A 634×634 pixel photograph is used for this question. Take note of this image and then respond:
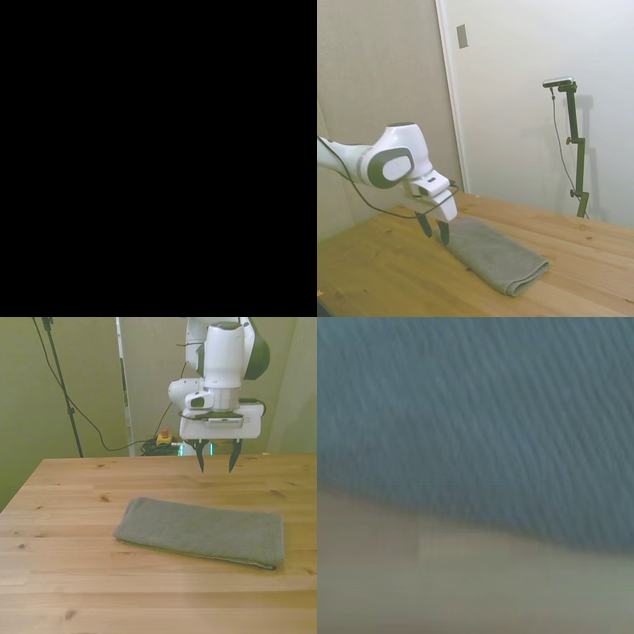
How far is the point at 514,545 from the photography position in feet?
0.815

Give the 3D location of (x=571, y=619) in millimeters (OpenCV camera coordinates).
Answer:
(37, 56, 243)

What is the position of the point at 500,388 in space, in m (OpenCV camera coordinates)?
(0.010, -0.035, 0.249)

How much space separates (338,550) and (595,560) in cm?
10.1

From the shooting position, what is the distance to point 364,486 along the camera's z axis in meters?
0.252

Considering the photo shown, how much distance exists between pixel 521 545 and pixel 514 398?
0.192 feet

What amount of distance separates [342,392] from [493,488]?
7.2cm

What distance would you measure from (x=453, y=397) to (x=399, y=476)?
0.124 feet

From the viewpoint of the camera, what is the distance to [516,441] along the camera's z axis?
24.5 cm

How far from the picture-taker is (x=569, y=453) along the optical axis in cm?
24.4

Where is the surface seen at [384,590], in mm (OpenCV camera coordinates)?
(-36, 45, 249)

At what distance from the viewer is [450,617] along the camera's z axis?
24.6 centimetres

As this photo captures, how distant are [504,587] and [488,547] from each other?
17 millimetres

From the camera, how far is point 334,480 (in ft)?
0.830

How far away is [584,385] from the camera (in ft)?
0.811

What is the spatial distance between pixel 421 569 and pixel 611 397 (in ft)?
0.333

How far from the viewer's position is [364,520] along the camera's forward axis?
25.3 cm

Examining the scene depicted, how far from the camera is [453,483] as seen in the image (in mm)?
246
